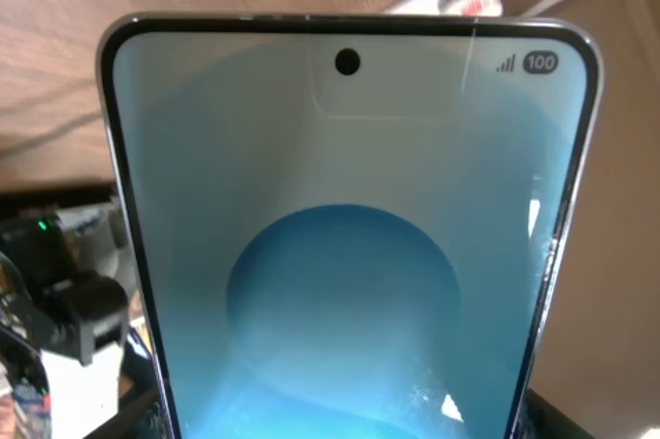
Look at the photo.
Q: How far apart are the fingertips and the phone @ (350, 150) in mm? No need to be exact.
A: 56 millimetres in a straight line.
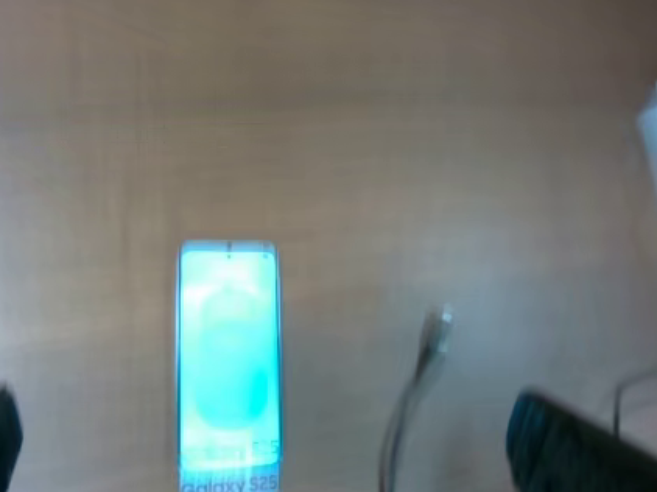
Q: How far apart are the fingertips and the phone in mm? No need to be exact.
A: 254 millimetres in a straight line.
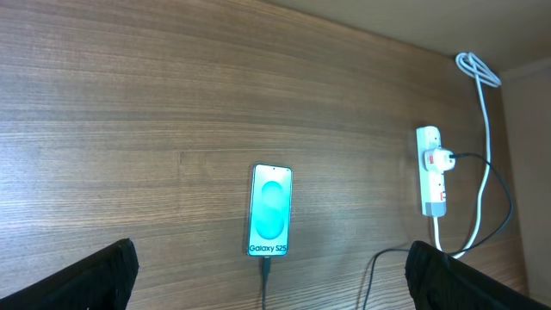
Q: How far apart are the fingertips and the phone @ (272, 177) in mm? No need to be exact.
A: 368 millimetres in a straight line.
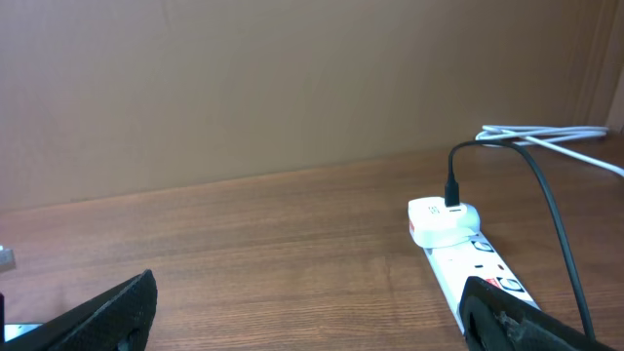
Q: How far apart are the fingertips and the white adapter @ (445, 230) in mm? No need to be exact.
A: 265 millimetres in a straight line.
